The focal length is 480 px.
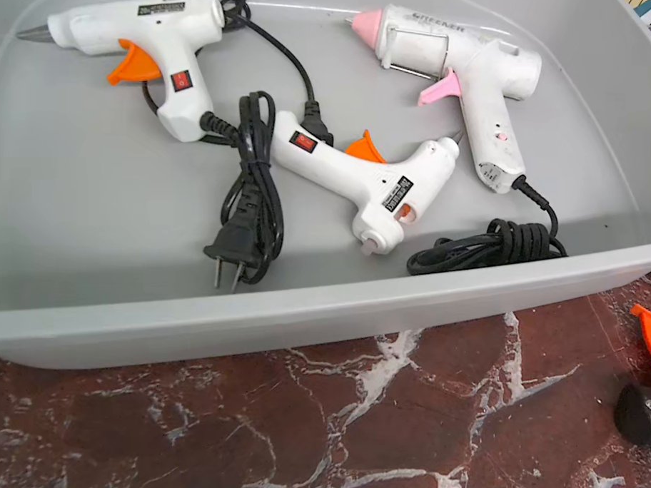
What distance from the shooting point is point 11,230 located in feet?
0.98

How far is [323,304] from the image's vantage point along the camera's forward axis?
19.2cm

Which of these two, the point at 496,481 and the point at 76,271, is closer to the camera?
the point at 496,481

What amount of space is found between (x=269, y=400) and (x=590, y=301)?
222 millimetres

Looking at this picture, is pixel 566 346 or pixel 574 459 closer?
pixel 574 459

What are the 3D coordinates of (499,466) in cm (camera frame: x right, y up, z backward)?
(9.6, -11.5, -25.0)

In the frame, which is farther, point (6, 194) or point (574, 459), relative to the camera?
point (6, 194)

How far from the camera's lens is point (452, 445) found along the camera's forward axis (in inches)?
10.04

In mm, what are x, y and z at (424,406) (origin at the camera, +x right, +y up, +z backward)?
(57, -86, -266)

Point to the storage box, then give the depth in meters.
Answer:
(127,324), 0.185 meters

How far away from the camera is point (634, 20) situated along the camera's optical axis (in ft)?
1.11

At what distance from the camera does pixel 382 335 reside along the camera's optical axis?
0.939 feet

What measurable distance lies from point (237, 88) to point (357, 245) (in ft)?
0.49

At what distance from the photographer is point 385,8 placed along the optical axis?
0.39 meters

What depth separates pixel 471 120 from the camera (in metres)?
0.35

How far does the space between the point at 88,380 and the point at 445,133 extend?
0.27 metres

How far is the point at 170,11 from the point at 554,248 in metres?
0.29

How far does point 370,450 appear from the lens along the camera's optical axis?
253 millimetres
